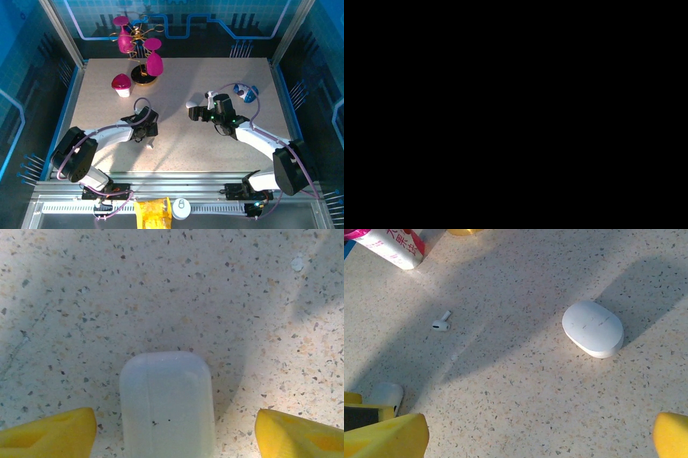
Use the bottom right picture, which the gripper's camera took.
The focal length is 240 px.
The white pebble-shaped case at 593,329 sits 12.9 cm from the gripper's fingertips.
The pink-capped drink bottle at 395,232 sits 39.7 cm from the gripper's fingertips.
